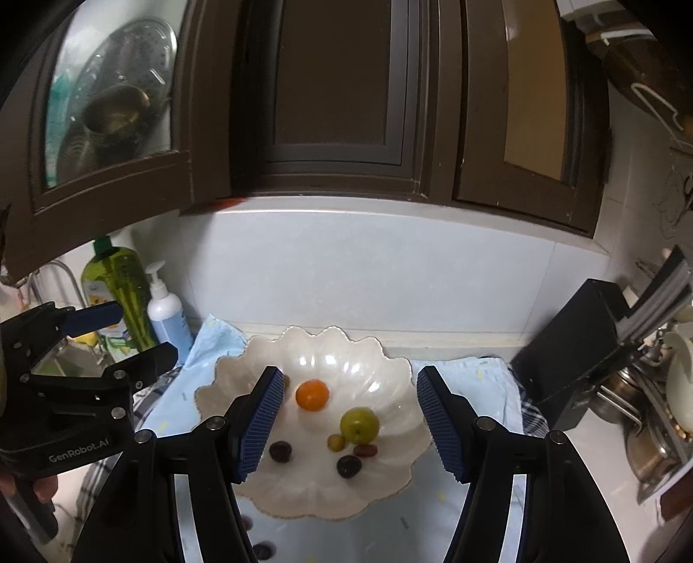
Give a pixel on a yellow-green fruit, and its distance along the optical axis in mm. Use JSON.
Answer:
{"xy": [360, 425], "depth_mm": 285}

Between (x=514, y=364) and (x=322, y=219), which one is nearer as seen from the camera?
(x=322, y=219)

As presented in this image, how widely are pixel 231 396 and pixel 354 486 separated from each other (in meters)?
0.197

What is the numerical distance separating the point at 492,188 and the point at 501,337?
26.3 centimetres

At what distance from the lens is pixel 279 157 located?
0.422m

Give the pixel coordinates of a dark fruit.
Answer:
(263, 551)

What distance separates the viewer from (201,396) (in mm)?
276

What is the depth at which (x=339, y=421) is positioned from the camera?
1.084ft

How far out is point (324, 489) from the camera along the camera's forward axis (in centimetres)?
24.1

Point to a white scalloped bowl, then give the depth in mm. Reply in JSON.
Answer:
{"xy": [381, 360], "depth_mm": 373}

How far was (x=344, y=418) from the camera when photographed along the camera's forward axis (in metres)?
0.299

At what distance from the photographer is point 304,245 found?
1.154ft

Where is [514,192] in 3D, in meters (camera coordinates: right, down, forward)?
(0.274, -0.177, 0.360)

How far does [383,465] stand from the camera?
26.0cm

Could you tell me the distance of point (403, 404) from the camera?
12.50 inches

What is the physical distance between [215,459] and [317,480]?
0.256m

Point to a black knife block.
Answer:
(576, 364)

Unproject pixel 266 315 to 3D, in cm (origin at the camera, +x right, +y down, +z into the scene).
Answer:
(-13.5, 2.9, 41.5)

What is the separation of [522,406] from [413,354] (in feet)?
0.697

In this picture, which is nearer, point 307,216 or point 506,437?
point 506,437

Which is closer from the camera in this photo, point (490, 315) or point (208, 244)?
point (208, 244)
